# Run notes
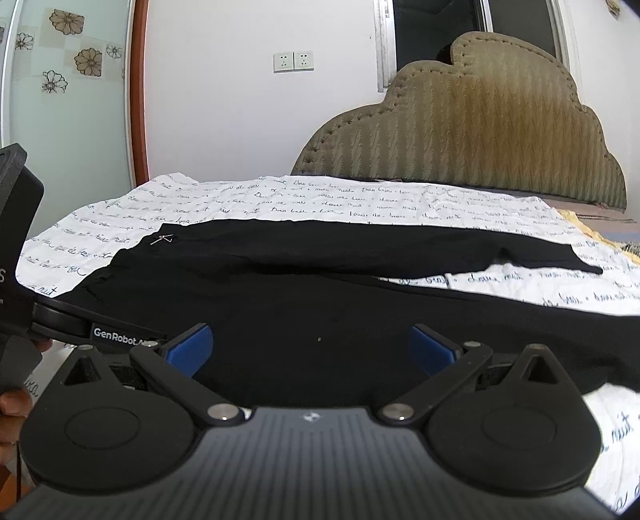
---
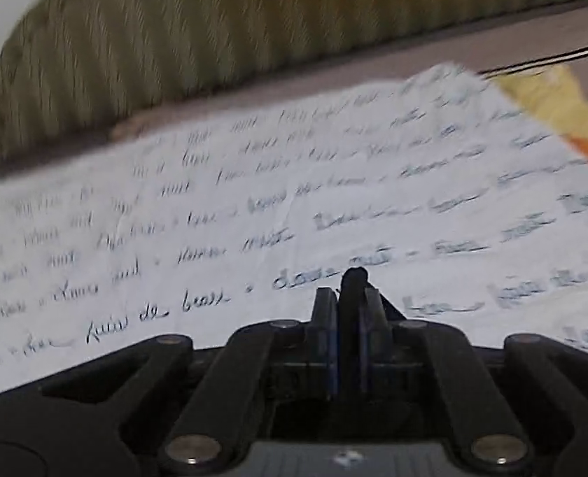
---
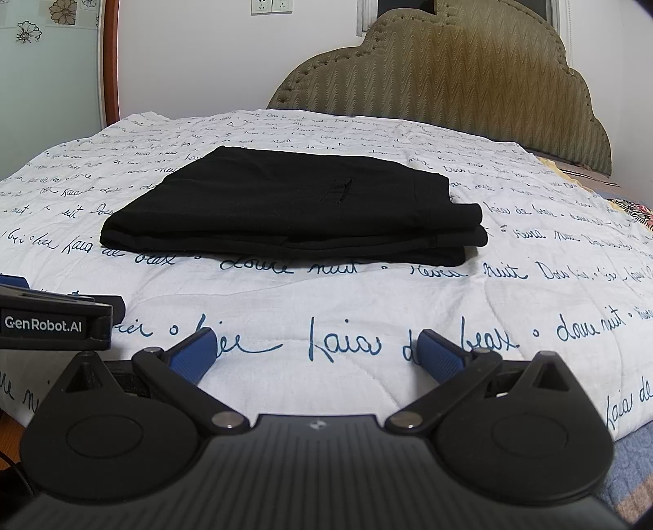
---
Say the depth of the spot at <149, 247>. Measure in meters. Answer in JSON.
{"value_m": 0.197}
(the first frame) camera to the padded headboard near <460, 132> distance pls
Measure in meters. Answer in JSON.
{"value_m": 1.111}
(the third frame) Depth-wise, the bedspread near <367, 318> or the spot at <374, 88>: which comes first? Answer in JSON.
{"value": "bedspread near <367, 318>"}
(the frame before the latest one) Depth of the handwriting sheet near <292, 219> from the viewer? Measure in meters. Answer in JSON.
{"value_m": 0.459}
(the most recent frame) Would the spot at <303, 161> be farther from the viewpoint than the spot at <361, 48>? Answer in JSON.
{"value": false}
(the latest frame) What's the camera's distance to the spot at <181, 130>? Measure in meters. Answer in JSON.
{"value_m": 0.669}
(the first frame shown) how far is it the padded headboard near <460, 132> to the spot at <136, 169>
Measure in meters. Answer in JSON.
{"value_m": 1.532}
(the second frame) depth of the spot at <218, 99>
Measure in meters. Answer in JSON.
{"value_m": 1.006}
